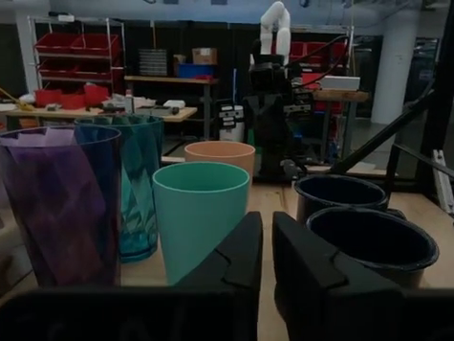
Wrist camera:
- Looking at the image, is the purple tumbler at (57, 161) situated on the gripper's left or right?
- left
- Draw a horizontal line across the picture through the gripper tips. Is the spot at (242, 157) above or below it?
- The spot at (242, 157) appears above the gripper tips in the picture.
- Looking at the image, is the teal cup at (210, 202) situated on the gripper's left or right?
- left
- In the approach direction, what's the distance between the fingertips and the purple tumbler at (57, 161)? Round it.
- 4 in more.
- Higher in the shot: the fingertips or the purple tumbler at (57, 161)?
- In the shot, the purple tumbler at (57, 161) appears higher than the fingertips.
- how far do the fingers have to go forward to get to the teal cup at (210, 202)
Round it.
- 4 in along the approach axis.
